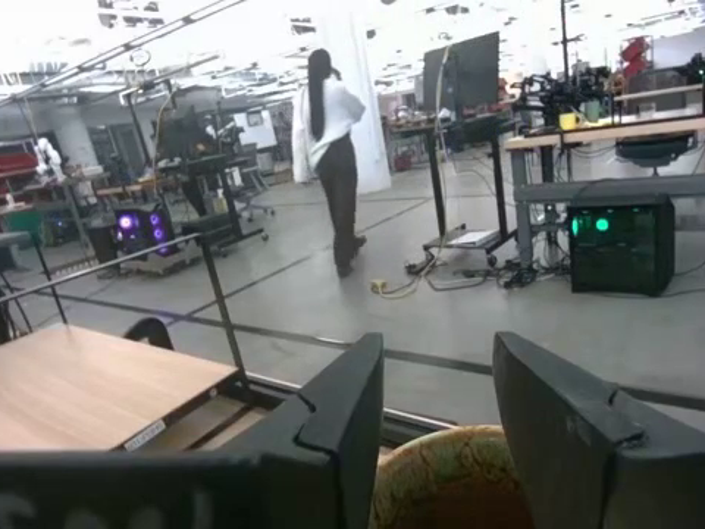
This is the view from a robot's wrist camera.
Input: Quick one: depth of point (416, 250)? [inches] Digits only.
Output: 153.9
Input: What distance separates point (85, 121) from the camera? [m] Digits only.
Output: 5.210
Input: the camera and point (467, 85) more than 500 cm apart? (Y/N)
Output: N.
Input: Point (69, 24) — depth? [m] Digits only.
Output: 4.996
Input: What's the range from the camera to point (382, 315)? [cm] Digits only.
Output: 283.1
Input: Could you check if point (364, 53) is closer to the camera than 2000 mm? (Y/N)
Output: N.
